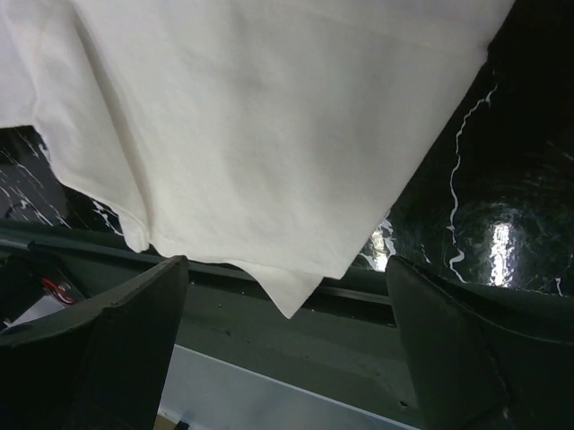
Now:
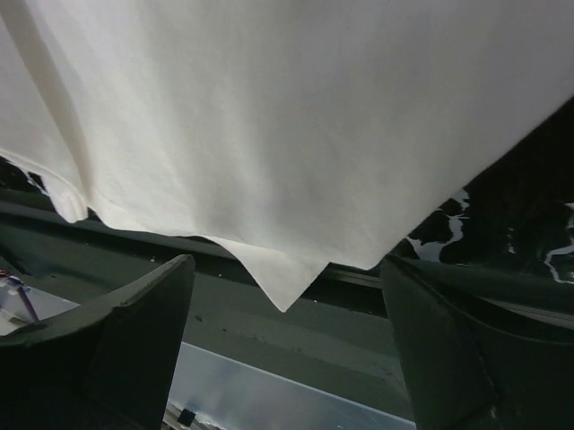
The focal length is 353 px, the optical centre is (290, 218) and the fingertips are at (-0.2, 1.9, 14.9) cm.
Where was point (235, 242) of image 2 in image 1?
[252, 264]
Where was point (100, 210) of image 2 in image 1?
[156, 243]
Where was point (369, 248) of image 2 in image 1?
[337, 262]
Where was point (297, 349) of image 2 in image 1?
[305, 357]
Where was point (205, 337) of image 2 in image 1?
[233, 350]
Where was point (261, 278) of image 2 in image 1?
[273, 293]
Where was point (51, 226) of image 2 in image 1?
[119, 259]
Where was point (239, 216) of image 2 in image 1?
[252, 241]
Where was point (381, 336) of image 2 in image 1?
[367, 338]
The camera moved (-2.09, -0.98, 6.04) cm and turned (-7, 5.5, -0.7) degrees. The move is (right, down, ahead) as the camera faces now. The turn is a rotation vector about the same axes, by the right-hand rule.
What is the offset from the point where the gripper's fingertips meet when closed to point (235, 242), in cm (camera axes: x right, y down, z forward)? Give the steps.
Match in image 1: (252, 264)
Lens distortion: small
With the camera's turn undone = (252, 264) rotated by (7, -5.5, 0.7) degrees = (217, 220)
Parallax in y = 220 − 242 = -22 px
Pixels from centre = 220 − 218 = 2 px
Depth = (focal length × move down − pixels from centre × move ahead) ÷ parallax = (353 × (-0.98) − 2 × 6.04) ÷ (-22) = (-345.94 − 12.08) ÷ (-22) = -358.02 ÷ (-22) = 16.3 cm
Right of the camera = (x − centre x) × depth ÷ focal length = (235 − 290) × 16.3 ÷ 353 = -2.5 cm
Down from the camera = (y − centre y) × depth ÷ focal length = (242 − 218) × 16.3 ÷ 353 = 1.1 cm
From the fingertips = (right, down, depth) − fingertips = (-2.5, 1.1, 16.3) − (-0.2, 1.9, 14.9) = (-2.3, -0.8, 1.4) cm
Is that point where the fingertips would close? no
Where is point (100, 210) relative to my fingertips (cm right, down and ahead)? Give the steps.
Match in image 1: (156, 243)
Lens distortion: small
With the camera's turn undone = (156, 243) rotated by (7, -5.5, 0.7) degrees = (116, 198)
Parallax in x = 116 − 100 = 16 px
Pixels from centre = 116 − 290 = -174 px
Depth = (focal length × move right − pixels from centre × move ahead) ÷ parallax = (353 × (-2.09) − (-174) × 6.04) ÷ 16 = (-737.77 − (-1050.96)) ÷ 16 = 313.19 ÷ 16 = 19.6 cm
Right of the camera ≈ -10.8 cm
Down from the camera ≈ -0.5 cm
From the fingertips = (right, down, depth) − fingertips = (-10.8, -0.5, 19.6) − (-0.2, 1.9, 14.9) = (-10.6, -2.4, 4.7) cm
Is that point where the fingertips would close? no
